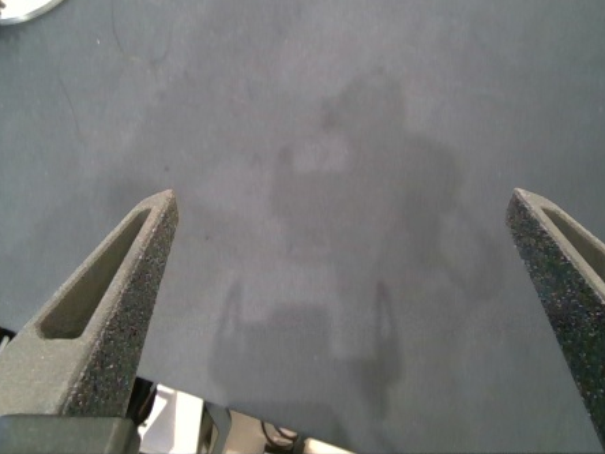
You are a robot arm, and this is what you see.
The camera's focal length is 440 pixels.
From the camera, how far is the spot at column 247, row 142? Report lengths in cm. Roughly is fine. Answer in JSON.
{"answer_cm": 33}
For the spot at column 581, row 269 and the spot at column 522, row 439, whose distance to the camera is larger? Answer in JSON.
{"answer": "spot at column 522, row 439"}
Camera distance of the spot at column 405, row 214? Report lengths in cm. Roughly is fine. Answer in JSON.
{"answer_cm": 32}
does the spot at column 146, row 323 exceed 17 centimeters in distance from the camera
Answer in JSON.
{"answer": false}
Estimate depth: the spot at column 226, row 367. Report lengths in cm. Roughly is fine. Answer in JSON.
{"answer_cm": 30}
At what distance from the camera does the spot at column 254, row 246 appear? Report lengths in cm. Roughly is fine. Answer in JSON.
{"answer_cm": 32}
